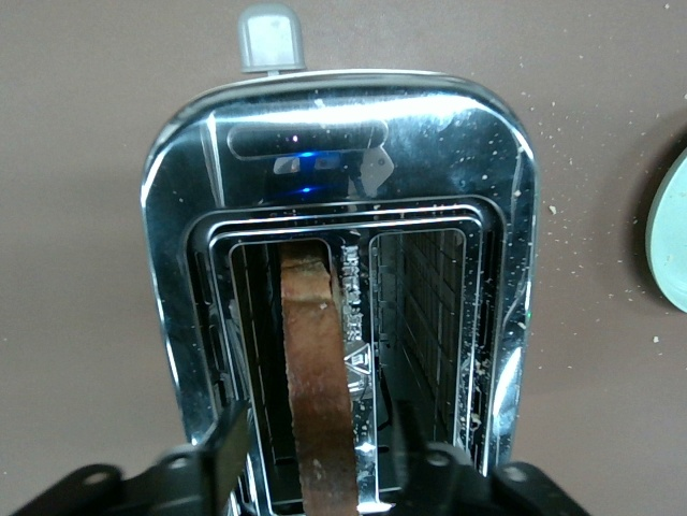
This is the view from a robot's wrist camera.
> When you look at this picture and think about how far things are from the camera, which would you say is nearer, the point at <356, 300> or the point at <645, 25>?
The point at <356, 300>.
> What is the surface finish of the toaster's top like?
It is shiny and reflective, like polished metal.
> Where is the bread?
The bread is in the left slot of the toaster.
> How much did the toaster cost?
Can't tell from the photo.
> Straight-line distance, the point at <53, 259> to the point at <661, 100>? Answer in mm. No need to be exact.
Around 497 mm.
